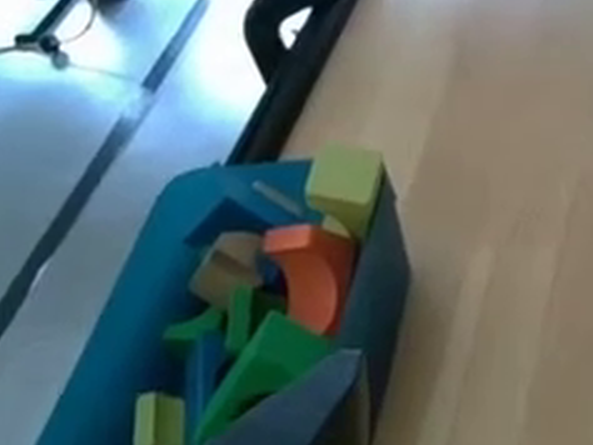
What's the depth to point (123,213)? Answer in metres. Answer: 2.12 meters
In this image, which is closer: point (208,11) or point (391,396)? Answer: Point (391,396)
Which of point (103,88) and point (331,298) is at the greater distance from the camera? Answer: Point (103,88)
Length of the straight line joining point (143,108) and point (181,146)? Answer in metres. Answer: 0.25 meters
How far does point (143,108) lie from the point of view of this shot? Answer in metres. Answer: 2.41 meters
